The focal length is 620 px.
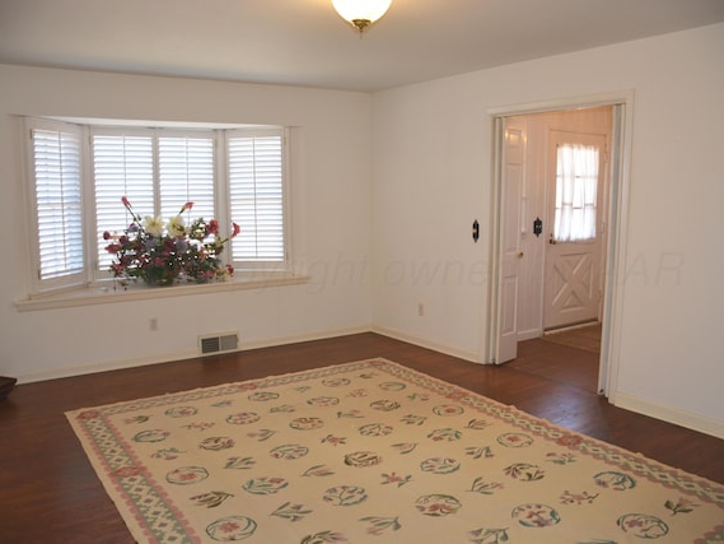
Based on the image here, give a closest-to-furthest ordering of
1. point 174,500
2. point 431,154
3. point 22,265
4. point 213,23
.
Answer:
point 174,500, point 213,23, point 22,265, point 431,154

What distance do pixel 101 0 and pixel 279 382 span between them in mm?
2982

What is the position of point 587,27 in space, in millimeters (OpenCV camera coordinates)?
(1384, -1502, 3800)

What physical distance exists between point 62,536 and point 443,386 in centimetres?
288

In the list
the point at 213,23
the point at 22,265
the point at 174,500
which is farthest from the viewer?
the point at 22,265

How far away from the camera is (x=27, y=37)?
3919 millimetres

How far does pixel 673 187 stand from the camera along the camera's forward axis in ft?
13.1

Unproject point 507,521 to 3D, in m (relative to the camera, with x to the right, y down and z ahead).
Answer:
(0.68, 1.17, 2.89)

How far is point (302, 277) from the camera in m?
6.33

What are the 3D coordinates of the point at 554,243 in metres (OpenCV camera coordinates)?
(2.06, -0.30, 6.62)

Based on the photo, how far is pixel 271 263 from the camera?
6.36 meters

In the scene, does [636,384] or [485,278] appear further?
[485,278]

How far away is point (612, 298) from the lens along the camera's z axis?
4.41 m

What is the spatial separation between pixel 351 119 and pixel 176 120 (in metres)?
1.84

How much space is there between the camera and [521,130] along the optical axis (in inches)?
216

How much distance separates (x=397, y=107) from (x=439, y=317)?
215 centimetres

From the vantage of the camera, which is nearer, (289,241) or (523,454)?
(523,454)

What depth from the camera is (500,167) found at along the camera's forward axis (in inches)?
208

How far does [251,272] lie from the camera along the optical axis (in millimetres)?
6373

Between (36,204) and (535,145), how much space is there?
15.1 ft

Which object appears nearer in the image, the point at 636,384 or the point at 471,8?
the point at 471,8

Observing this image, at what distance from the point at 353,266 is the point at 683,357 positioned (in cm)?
348

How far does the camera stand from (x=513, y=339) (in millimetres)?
5660
